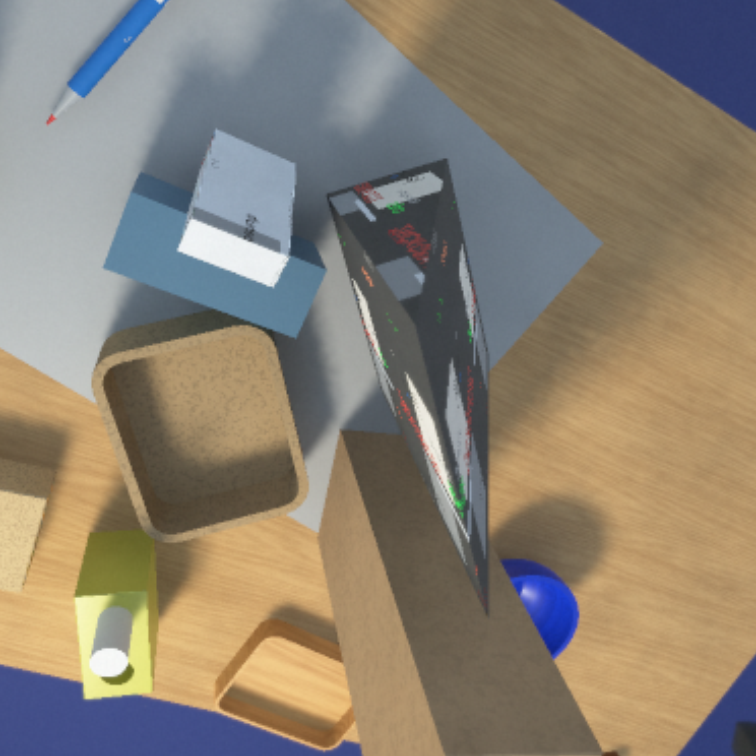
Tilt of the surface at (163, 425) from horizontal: 0 degrees
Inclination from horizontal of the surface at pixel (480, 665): 90 degrees
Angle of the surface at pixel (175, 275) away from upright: 90 degrees
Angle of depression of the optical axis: 63 degrees
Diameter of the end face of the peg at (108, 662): 1.9 centimeters
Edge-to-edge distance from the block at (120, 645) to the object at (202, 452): 1.7 centimeters
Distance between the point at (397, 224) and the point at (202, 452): 20.4 centimeters
